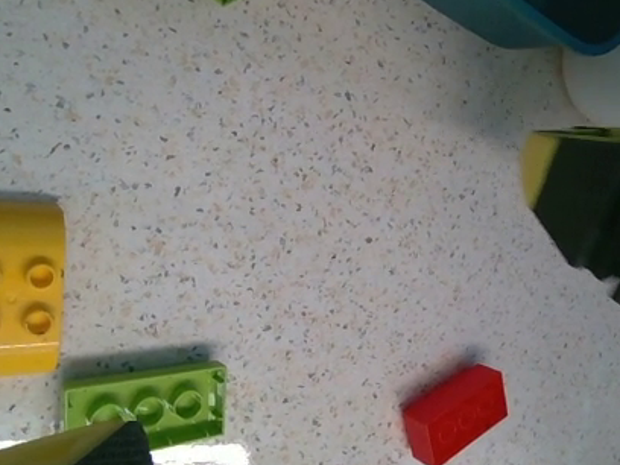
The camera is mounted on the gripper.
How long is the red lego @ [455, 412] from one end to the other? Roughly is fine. 68 mm
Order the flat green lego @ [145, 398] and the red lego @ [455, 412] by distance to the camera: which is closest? the flat green lego
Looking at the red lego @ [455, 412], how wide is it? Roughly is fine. 36 mm
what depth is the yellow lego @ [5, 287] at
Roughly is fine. 194 mm
